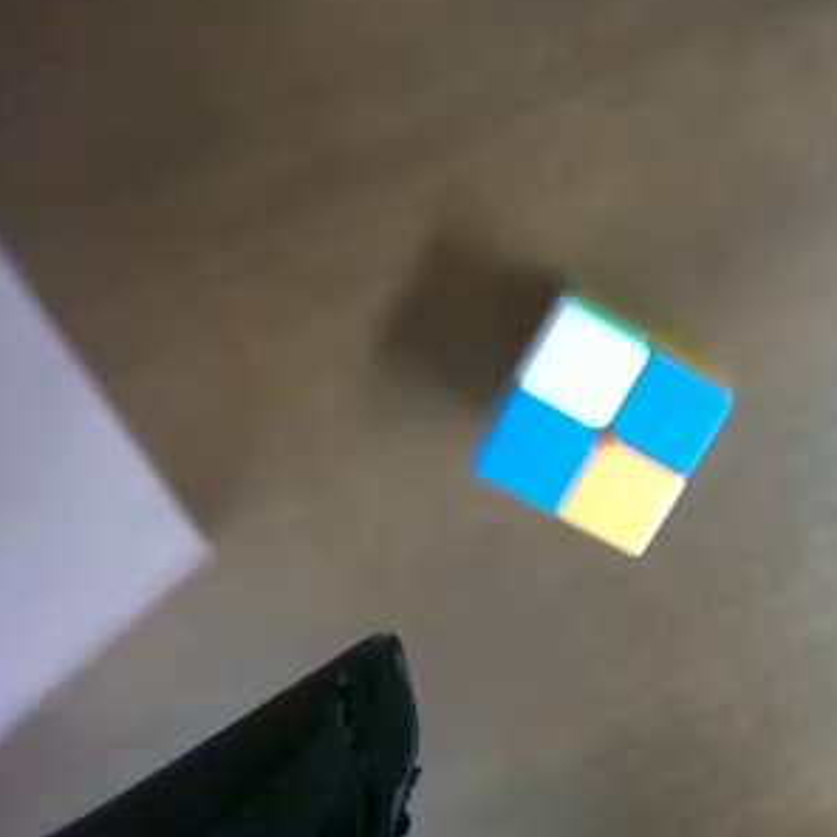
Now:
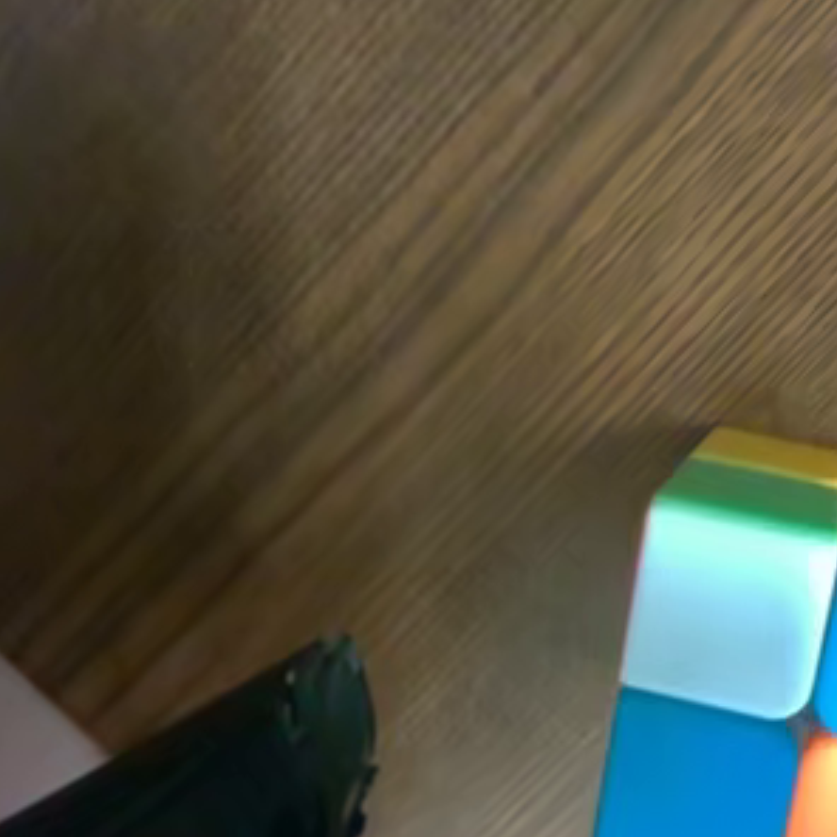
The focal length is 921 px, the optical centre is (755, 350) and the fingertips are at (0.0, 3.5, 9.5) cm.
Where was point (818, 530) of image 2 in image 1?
[639, 341]
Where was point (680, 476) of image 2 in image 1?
[571, 296]
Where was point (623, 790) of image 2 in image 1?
[502, 440]
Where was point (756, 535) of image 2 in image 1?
[613, 334]
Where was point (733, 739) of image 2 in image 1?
[569, 431]
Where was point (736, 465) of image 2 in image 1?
[597, 306]
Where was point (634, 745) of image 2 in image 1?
[517, 419]
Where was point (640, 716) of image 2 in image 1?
[524, 407]
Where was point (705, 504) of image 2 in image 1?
[592, 312]
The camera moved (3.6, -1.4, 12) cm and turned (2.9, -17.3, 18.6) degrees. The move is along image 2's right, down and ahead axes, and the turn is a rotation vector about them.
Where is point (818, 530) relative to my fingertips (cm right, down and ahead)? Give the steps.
In image 1: (639, 341)
Lens distortion: small
With the camera's turn undone = (639, 341) rotated by (-2.9, 17.3, -18.6) degrees = (925, 380)
Shift in y = 380 - 530 = -150 px
Pixels from centre = 380 - 350 = 30 px
Depth = (focal length * move down - pixels from centre * move ahead) / shift = (921 * (-1.4) - 30 * 12) / (-150) = (-1289.4 - 360) / (-150) = -1649.4 / (-150) = 11.0 cm
Right of the camera = (x - centre x) * depth / focal length = (818 - 755) * 11.0 / 921 = 0.8 cm
Down from the camera = (y - centre y) * depth / focal length = (530 - 350) * 11.0 / 921 = 2.1 cm
From the fingertips = (right, down, depth) - fingertips = (0.8, 2.1, 11.0) - (0.0, 3.5, 9.5) = (0.8, -1.4, 1.5) cm
Would closing now pinch that exact spot? no
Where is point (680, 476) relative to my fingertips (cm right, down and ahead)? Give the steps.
In image 1: (571, 296)
Lens distortion: small
With the camera's turn undone = (571, 296) rotated by (-2.9, 17.3, -18.6) degrees = (847, 359)
Shift in x = 847 - 680 = 167 px
Pixels from centre = 847 - 755 = 92 px
Depth = (focal length * move right - pixels from centre * move ahead) / shift = (921 * 3.6 - 92 * 12) / 167 = (3315.6 - 1104) / 167 = 2211.6 / 167 = 13.2 cm
Right of the camera = (x - centre x) * depth / focal length = (680 - 755) * 13.2 / 921 = -1.1 cm
Down from the camera = (y - centre y) * depth / focal length = (476 - 350) * 13.2 / 921 = 1.8 cm
From the fingertips = (right, down, depth) - fingertips = (-1.1, 1.8, 13.2) - (0.0, 3.5, 9.5) = (-1.1, -1.7, 3.7) cm
Would closing now pinch that exact spot? no
